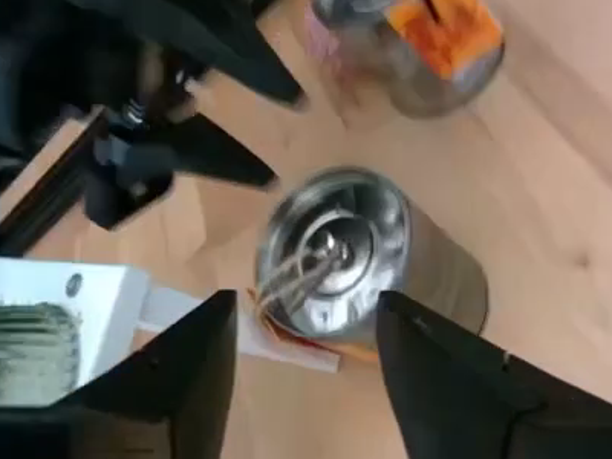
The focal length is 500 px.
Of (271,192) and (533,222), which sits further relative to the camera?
(271,192)

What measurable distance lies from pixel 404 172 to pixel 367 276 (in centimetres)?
13.9

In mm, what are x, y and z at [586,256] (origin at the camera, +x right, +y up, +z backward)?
(127, -12, -238)

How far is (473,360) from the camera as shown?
74 millimetres

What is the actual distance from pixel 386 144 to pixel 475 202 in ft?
0.252

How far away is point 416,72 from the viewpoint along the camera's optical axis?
0.276m

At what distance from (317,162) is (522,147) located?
5.43 inches

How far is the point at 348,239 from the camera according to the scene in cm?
20.1

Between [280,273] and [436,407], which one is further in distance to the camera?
[280,273]

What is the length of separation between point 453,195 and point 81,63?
0.205m

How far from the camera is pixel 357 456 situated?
0.263m

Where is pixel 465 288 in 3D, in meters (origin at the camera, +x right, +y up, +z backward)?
(0.073, -0.027, -0.237)

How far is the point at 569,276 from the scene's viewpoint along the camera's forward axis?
0.239 metres

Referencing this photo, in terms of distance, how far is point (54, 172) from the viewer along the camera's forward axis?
2.023 ft

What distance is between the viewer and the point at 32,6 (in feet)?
0.580

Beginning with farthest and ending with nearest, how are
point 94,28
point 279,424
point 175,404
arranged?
1. point 279,424
2. point 94,28
3. point 175,404

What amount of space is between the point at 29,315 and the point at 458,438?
0.510 feet

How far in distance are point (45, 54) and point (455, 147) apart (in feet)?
0.731

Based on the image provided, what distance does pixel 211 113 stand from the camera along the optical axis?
470 millimetres

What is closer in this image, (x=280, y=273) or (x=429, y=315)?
(x=429, y=315)

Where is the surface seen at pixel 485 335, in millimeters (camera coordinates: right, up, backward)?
(87, -52, -250)

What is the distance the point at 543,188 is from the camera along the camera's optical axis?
26.1 centimetres

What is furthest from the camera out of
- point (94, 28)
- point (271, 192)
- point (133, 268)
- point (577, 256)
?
point (271, 192)
